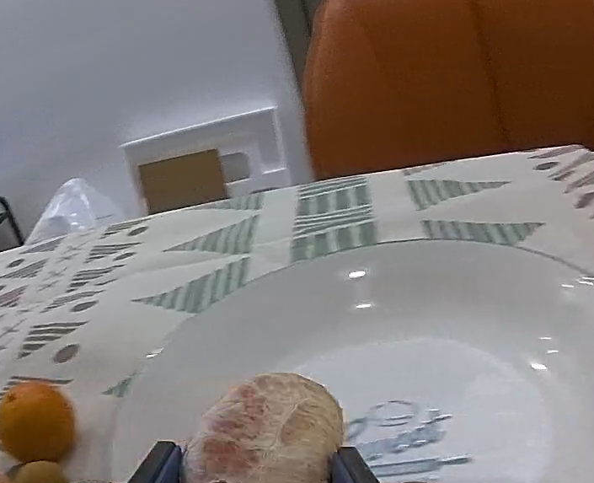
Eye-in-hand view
The point at column 43, row 117 sits deeper in the scene than the point at column 521, row 478, by 61.9 inches.
In camera coordinates, the point at column 398, row 82 has a depth of 27.4 inches.
The depth of the point at column 286, row 310 is 11.8 inches.
